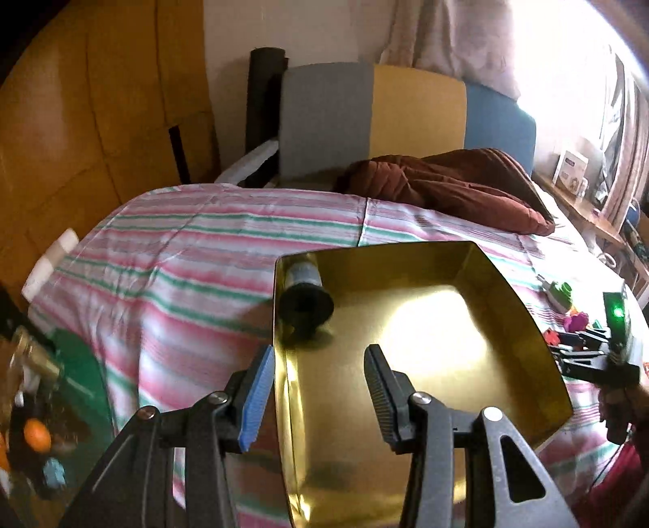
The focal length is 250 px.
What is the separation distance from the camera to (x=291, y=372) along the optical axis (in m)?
0.245

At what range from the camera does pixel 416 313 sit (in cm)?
29.1

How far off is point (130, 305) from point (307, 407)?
0.307 m

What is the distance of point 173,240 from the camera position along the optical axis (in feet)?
1.358

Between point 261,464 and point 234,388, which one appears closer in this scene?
point 234,388

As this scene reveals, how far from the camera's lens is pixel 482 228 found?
42.9cm

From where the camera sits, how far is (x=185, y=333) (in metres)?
0.277

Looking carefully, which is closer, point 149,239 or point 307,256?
point 307,256

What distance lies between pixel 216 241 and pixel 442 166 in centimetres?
61.2

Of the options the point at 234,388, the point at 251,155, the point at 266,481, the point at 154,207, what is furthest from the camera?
the point at 251,155

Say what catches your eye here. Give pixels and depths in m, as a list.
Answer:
- box (426, 325): 0.278 m
- small dark cylinder (304, 296): 0.254 m
- brown cushion (446, 187): 0.448 m

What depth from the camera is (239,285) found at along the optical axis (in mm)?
331

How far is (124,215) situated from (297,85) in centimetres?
80.9

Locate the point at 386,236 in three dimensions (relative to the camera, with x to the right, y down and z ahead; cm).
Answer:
(11.2, -7.7, 39.9)

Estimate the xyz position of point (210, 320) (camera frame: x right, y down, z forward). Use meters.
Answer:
(-0.136, 0.046, 0.291)

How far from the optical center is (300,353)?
26.0cm

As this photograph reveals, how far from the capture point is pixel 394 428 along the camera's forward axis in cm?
6.6

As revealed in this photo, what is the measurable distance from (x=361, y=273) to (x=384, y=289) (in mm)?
37
